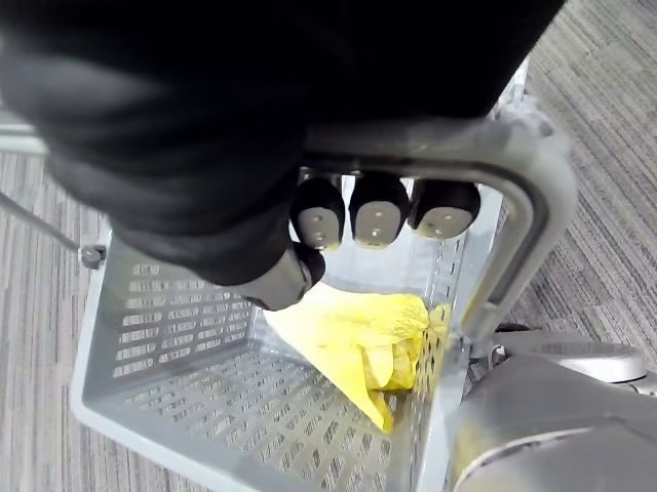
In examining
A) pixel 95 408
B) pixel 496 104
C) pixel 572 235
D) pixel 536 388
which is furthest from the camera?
pixel 572 235

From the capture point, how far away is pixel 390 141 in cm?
6.3

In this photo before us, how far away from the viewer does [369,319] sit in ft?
1.201

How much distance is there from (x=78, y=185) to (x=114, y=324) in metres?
0.263

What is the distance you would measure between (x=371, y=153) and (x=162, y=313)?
0.992ft

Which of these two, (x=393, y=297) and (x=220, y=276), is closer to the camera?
(x=220, y=276)

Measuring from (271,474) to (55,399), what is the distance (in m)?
0.744

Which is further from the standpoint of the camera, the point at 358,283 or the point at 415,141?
the point at 358,283

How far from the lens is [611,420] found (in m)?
0.073

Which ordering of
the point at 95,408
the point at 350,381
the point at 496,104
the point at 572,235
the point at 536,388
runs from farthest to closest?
the point at 572,235 → the point at 350,381 → the point at 95,408 → the point at 536,388 → the point at 496,104

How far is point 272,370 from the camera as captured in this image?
0.370 m

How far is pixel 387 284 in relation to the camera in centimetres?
40.6

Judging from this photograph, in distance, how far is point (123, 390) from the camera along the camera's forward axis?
0.268 meters

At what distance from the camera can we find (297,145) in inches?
2.37

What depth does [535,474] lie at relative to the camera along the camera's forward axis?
65 mm

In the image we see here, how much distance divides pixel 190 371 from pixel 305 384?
0.123 m

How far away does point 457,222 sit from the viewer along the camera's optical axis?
9.0cm

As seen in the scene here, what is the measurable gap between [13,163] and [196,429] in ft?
4.433

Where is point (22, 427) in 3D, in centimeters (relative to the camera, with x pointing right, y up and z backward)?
(-68.1, -38.8, -68.8)

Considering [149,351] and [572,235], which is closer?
[149,351]

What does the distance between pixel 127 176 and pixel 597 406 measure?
0.120 metres

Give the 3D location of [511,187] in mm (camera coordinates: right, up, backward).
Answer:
(41, 15, -67)

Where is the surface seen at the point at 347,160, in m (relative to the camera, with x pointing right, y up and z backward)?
(0.006, 0.021, -0.067)
